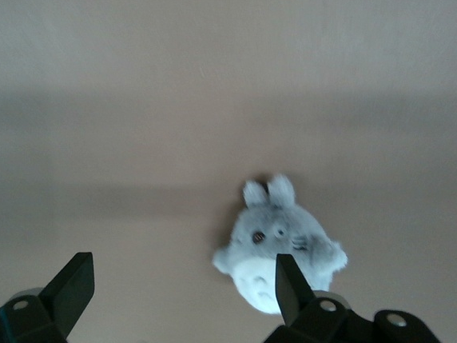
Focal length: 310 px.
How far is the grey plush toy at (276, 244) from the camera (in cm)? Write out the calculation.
Actual size ≈ 8.2 cm
Endpoints: (233, 278), (311, 217)
Size in the image = √((311 - 233)² + (278 - 217)²) = 99 px
Distance from the camera = focal length × actual size / size in the image = 310 × 8.2 / 99 = 25.7 cm
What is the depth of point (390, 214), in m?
0.286
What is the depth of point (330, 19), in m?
0.244
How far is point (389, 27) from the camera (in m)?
0.245
